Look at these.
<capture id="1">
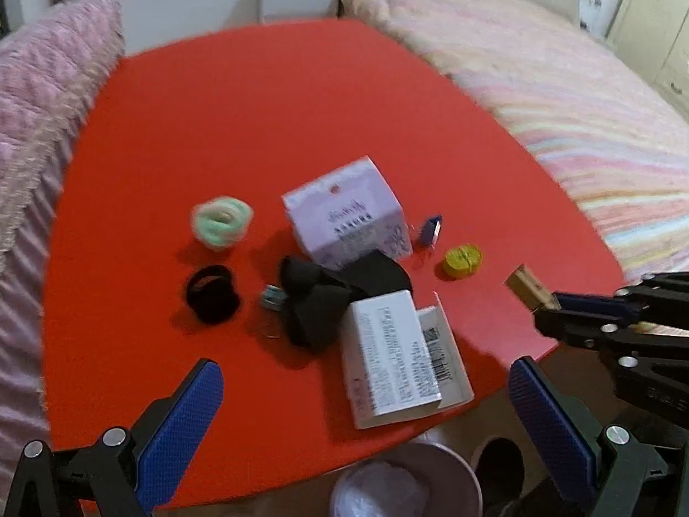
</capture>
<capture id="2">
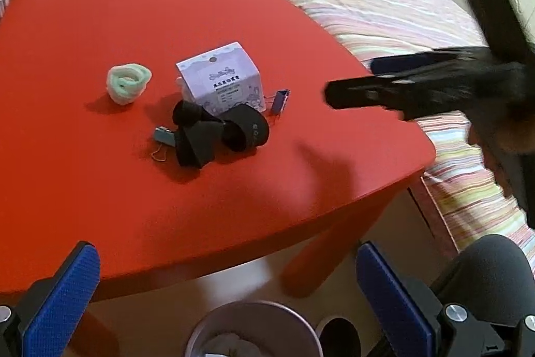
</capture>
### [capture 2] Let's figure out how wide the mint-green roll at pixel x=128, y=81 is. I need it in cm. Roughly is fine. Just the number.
4

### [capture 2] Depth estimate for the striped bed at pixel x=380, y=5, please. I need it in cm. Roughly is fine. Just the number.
94

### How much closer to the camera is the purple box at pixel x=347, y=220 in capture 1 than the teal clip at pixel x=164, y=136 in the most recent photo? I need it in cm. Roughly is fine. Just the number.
6

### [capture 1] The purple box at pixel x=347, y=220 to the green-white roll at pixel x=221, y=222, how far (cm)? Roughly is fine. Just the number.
9

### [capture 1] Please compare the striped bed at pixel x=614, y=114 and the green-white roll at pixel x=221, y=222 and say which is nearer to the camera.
green-white roll

